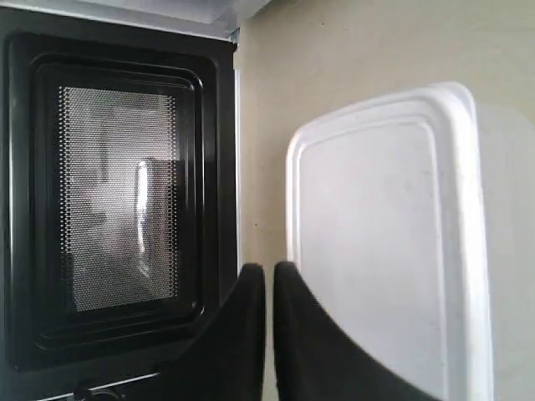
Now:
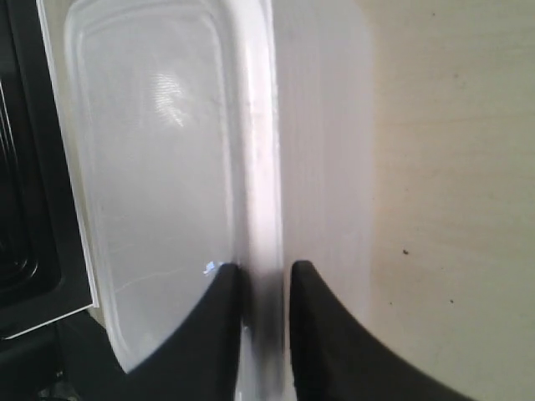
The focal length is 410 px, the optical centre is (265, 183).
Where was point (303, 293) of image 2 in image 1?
on the gripper
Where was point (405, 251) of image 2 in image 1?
out of view
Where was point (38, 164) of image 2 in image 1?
[217, 224]
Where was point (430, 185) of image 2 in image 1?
out of view
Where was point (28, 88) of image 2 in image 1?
[219, 165]
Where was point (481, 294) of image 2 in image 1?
out of view
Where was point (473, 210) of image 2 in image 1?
out of view
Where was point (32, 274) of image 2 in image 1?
[197, 314]
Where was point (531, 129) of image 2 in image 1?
out of view
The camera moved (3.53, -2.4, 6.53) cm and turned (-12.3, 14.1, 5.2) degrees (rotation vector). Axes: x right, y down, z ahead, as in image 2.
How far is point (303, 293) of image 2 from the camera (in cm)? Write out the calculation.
Match in image 1: it moves with the camera, so can't triangulate
Depth ≈ 9.6 cm
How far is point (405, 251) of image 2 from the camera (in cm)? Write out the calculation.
Match in image 1: out of view, so can't triangulate
Depth ≈ 15.5 cm
